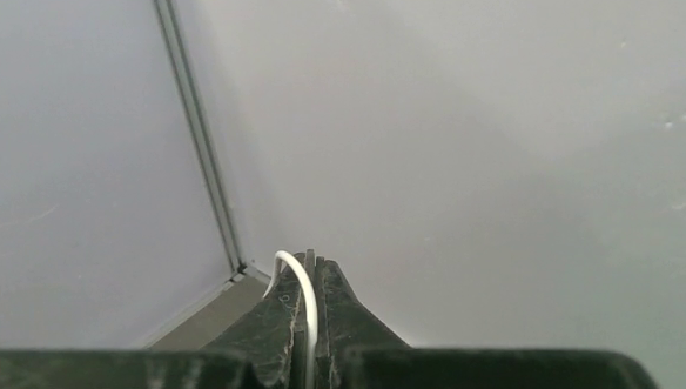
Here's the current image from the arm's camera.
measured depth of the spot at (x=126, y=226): 91.2 centimeters
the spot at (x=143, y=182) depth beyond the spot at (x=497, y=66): 37.0 centimeters
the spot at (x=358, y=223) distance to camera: 80.9 centimeters
